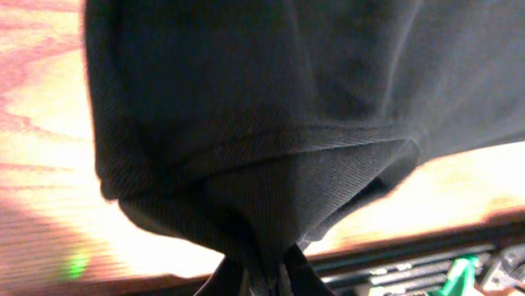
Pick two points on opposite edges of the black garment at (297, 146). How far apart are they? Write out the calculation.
Actual size: about 27.7 cm
Endpoints: (96, 146), (482, 146)
Size in the image = 482 - 96 = 386 px
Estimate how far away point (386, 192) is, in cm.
21.8
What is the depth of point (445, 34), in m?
0.168
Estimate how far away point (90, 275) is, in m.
0.206
